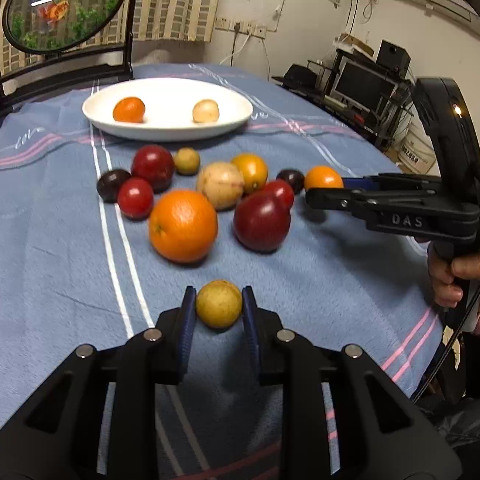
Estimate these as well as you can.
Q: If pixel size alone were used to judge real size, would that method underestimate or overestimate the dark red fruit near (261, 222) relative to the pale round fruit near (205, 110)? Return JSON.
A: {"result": "overestimate"}
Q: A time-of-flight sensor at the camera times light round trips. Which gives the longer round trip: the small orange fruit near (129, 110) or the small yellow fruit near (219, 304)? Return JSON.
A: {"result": "the small orange fruit"}
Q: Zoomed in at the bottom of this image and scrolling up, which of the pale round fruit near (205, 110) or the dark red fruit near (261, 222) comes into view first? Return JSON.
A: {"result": "the dark red fruit"}
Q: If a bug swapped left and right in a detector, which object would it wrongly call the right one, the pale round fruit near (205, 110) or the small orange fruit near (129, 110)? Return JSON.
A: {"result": "the small orange fruit"}
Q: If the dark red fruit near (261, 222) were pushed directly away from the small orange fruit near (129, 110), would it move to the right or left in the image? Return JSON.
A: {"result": "right"}
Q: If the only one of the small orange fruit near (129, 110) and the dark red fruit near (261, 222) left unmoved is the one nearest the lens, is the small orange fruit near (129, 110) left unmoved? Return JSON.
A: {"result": "no"}
